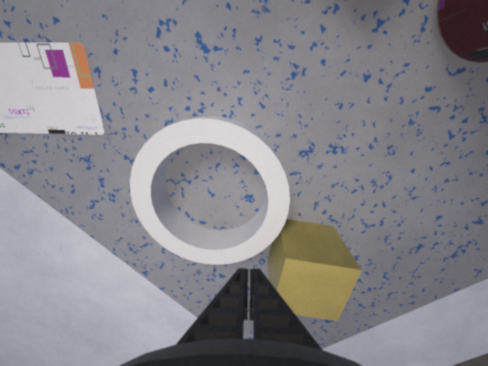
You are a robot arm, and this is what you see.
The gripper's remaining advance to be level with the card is six centimetres.
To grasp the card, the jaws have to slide left.
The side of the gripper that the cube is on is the right.
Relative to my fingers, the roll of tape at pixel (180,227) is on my left.
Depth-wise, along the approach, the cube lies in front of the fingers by two centimetres.
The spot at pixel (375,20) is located fifteen centimetres from the end effector's fingertips.
